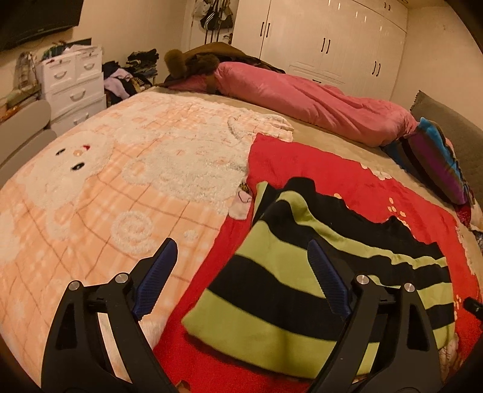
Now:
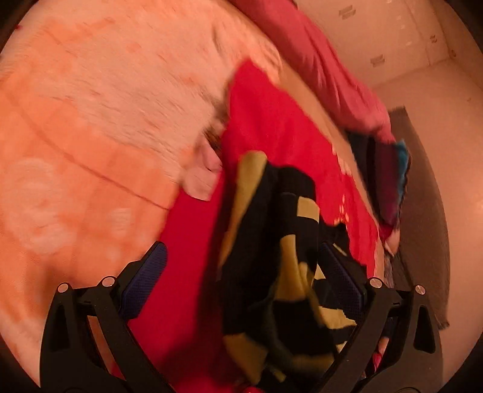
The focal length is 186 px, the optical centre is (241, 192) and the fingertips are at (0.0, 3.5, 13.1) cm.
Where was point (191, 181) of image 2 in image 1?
[234, 211]
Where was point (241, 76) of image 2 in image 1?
[253, 145]
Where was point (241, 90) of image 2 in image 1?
[254, 153]
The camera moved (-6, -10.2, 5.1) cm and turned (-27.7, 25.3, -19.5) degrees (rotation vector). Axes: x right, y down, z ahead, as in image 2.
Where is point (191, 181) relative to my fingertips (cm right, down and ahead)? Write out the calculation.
Same point in image 1: (234, 211)
Lens distortion: small
With the camera's turn undone = (234, 211) rotated by (27.7, -25.3, 19.5) degrees = (150, 93)
Disparity in y = 93 - 181 = -88 px
Pixels from centre = 93 - 192 = -99 px
Depth = (focal length · move down - pixels from centre · move ahead) / disparity = (186 · (-10.2) - (-99) · 5.1) / (-88) = (-1897.2 - (-504.9)) / (-88) = -1392.3 / (-88) = 15.8 cm
Right of the camera = (x - centre x) · depth / focal length = (191 - 241) · 15.8 / 186 = -4.2 cm
Down from the camera = (y - centre y) · depth / focal length = (181 - 192) · 15.8 / 186 = -0.9 cm
Offset = (right, down, depth) - fingertips = (-4.2, -0.9, 15.8) - (0.0, 3.5, 13.1) = (-4.2, -4.4, 2.7) cm
Between the fingers? no
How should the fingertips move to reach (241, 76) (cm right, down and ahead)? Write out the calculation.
Same point in image 1: (253, 145)
Lens distortion: too large to triangulate
Estimated depth ≈ 23.2 cm
Right of the camera ≈ 0.0 cm
Down from the camera ≈ -16.7 cm
Offset = (right, down, depth) - fingertips = (0.0, -16.7, 23.2) - (0.0, 3.5, 13.1) = (0.0, -20.2, 10.1) cm
Between the fingers? no
